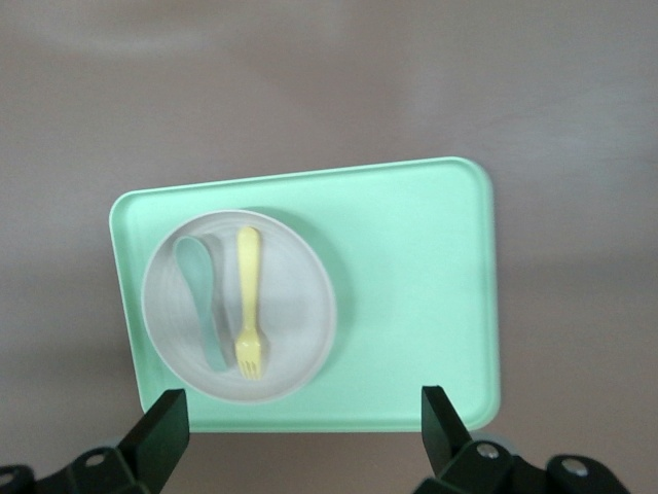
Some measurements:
Operator: Splitting the image down the middle, would the right piece hold less or more of the spoon seen at x=192, y=256 than the left piece?
Robot: less
Operator: If you stood in front of the camera looking at it, would the spoon seen at x=192, y=256 be on your left?
Robot: no
